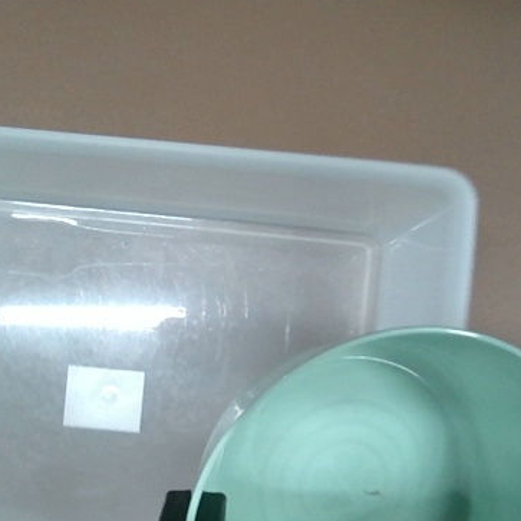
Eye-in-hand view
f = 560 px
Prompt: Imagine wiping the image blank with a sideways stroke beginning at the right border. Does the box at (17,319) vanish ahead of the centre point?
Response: no

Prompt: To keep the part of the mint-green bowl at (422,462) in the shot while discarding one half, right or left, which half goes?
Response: left

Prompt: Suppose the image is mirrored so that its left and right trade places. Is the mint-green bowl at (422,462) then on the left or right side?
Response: left

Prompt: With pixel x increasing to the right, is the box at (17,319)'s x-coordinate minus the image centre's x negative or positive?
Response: negative

